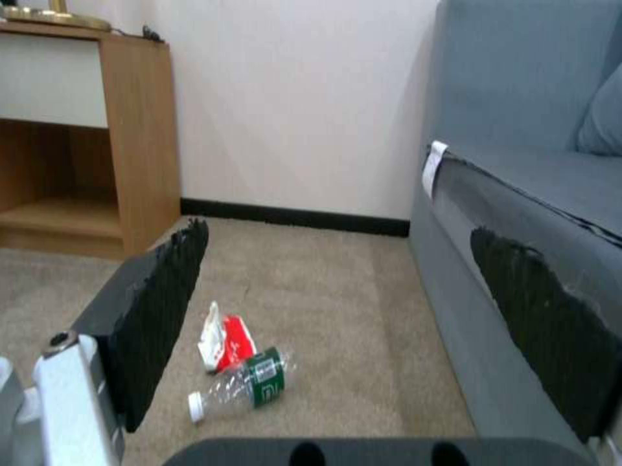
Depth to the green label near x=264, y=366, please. Looks like 517 millimetres.
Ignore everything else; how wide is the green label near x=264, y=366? Something like 53 millimetres.
